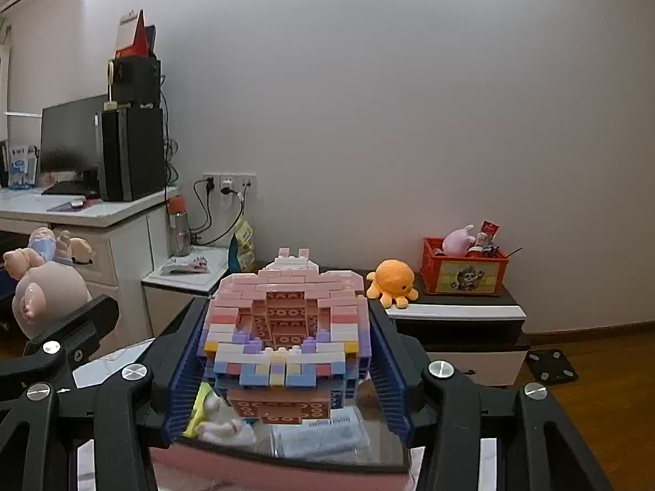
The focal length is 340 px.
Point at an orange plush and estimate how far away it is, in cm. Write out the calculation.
Location: (394, 277)
Opposite edges: (392, 303), (393, 259)
Size in the image = sqrt((393 - 392)^2 + (303 - 259)^2) = 44 px
Real size: about 15.8 cm
Depth = focal length * real size / size in the image = 340 * 15.8 / 44 = 122.1 cm
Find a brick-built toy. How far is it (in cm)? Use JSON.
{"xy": [286, 334], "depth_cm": 10.9}
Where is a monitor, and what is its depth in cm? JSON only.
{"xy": [68, 147], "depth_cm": 143.1}
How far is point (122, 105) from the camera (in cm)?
116.6
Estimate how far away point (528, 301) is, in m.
1.339
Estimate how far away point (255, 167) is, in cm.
144.6
